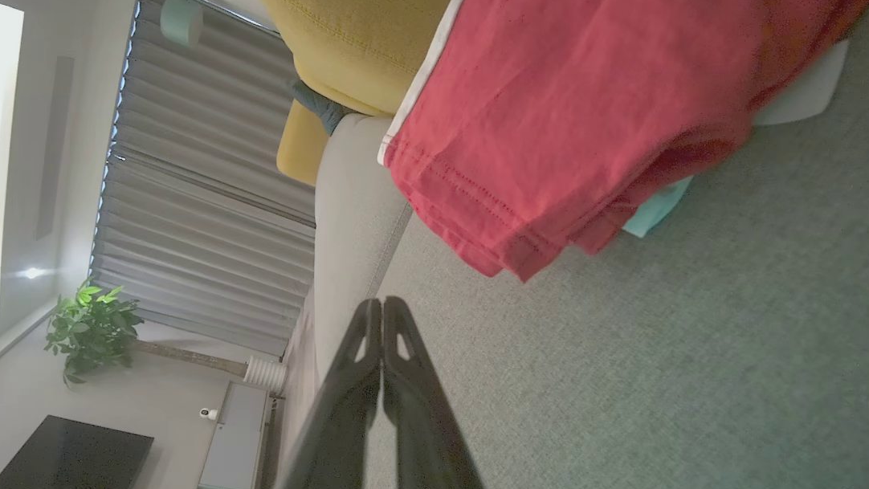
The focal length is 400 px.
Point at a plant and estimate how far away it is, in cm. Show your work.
Location: (93, 328)
Endpoints: (80, 382), (102, 292)
Span in the image = sqrt((102 - 80)^2 + (382 - 292)^2) = 93 px
Physical span ≈ 74.3 cm
Depth = focal length * physical span / span in the image = 400 * 74.3 / 93 = 319.6 cm
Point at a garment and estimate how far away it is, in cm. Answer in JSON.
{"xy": [586, 95], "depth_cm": 13.5}
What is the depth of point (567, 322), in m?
0.177
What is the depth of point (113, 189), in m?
3.598
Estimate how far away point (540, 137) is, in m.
0.145
